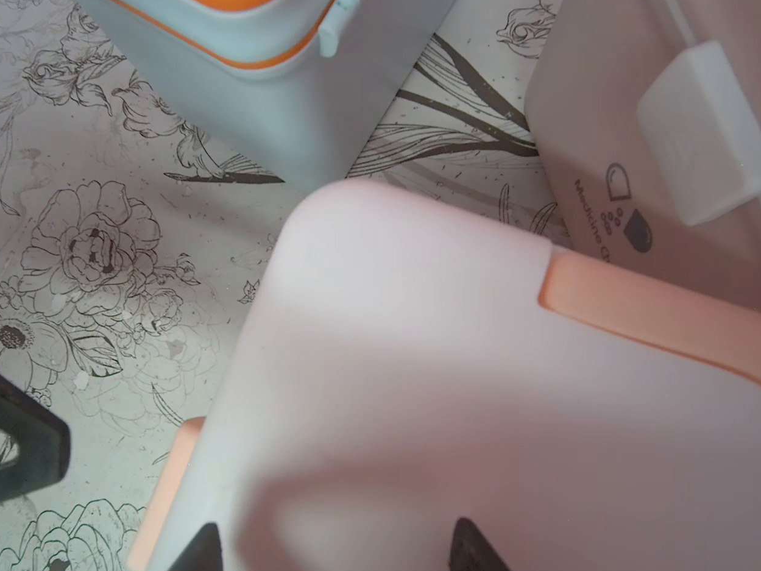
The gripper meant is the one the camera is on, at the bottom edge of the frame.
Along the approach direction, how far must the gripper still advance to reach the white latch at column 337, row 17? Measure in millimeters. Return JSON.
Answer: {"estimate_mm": 117}
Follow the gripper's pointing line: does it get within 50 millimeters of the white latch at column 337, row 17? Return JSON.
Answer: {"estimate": false}
